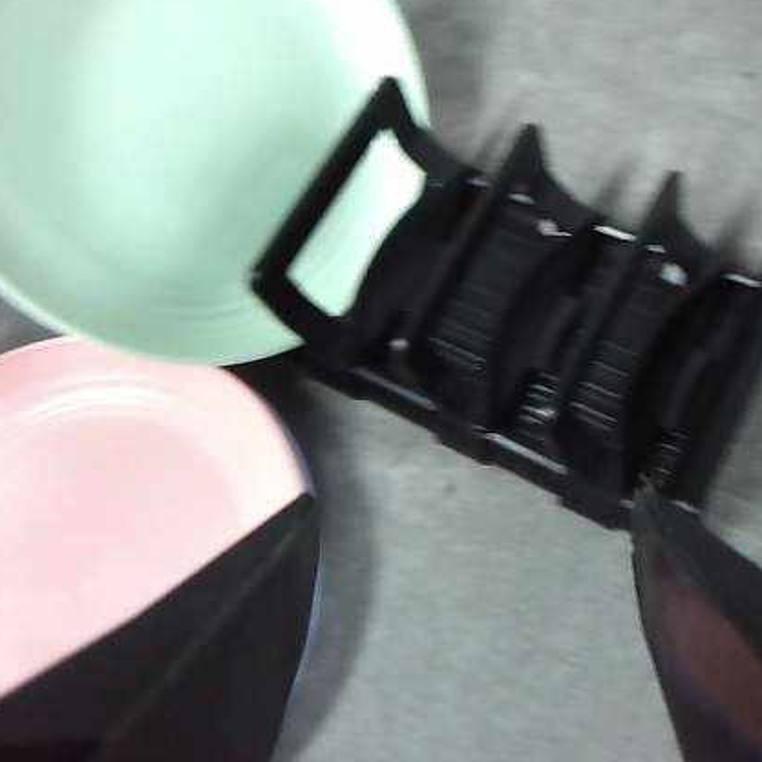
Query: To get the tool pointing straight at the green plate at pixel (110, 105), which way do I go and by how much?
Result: Roughly 14 centimeters to the left and 3 centimeters up.
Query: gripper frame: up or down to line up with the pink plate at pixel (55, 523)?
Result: To aim directly at the pink plate at pixel (55, 523), the end effector must shift, in its own frame, down.
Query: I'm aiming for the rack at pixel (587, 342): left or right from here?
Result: Looks like right.
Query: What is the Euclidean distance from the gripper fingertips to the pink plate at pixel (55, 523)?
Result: Roughly 29 centimeters.
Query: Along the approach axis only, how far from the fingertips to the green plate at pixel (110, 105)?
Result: Approx. 22 centimeters.
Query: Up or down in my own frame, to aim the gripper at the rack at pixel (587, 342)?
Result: In the end effector's frame, the vertical direction toward the rack at pixel (587, 342) is down.
